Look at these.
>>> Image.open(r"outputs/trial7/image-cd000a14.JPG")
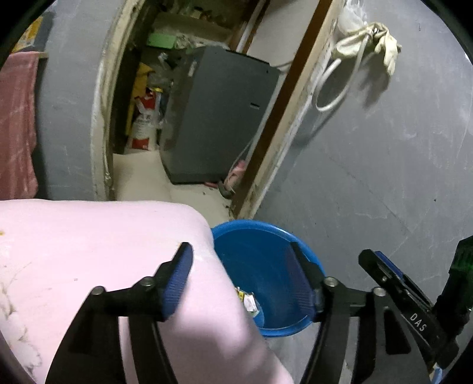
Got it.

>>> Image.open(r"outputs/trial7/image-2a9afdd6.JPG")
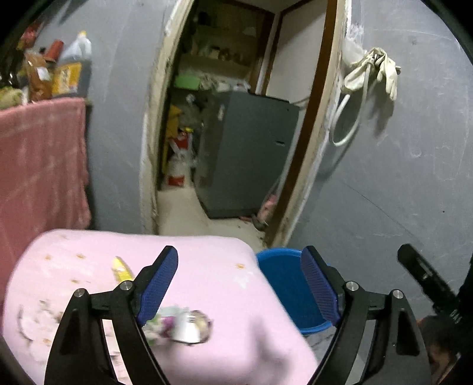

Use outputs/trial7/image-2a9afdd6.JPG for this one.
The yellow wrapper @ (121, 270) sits 7.3 in from the camera.
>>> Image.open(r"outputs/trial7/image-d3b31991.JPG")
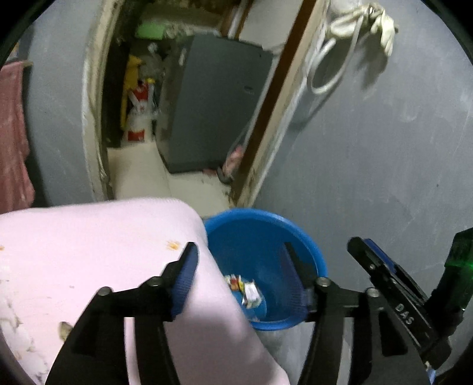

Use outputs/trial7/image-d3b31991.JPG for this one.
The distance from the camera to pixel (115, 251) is 6.1 in.
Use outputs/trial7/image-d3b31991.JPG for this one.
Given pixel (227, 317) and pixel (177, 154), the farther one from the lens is pixel (177, 154).
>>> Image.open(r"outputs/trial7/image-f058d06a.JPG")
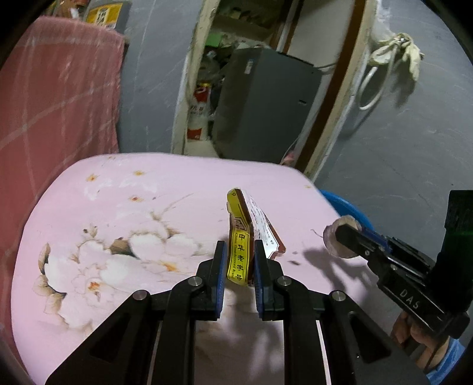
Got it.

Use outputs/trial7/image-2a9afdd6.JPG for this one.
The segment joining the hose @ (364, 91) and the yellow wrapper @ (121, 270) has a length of 36.4 in.
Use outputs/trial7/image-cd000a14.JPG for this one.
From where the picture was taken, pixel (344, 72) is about 20.4 in away.
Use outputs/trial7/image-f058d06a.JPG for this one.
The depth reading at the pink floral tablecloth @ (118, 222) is 6.2 in.
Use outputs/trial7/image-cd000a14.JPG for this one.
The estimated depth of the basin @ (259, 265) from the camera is 18.5 in.
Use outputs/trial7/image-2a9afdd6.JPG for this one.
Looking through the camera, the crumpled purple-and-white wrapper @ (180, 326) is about 6.2 in away.
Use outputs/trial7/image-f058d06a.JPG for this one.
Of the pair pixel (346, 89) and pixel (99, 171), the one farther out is pixel (346, 89).
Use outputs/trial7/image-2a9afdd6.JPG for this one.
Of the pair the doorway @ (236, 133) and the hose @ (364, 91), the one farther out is the doorway.
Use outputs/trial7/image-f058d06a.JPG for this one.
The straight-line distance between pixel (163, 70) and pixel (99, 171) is 17.9 in.
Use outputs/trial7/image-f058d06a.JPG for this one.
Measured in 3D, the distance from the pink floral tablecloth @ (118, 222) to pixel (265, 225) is 5.7 in.
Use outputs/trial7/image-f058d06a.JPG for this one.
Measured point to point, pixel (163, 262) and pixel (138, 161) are 6.7 in apart.
